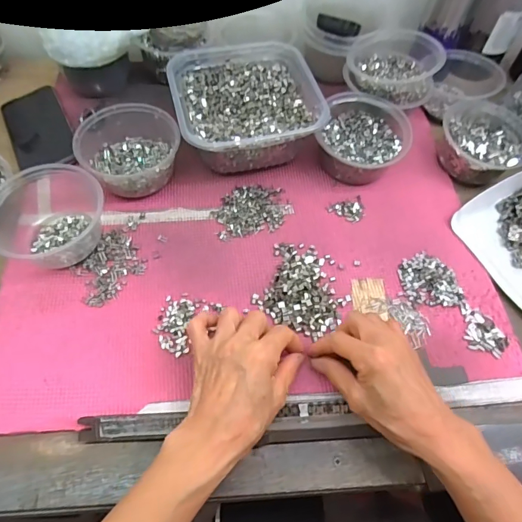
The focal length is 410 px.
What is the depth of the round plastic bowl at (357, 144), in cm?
51.5
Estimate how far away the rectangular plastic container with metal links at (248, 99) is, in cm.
52.8
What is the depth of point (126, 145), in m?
0.463
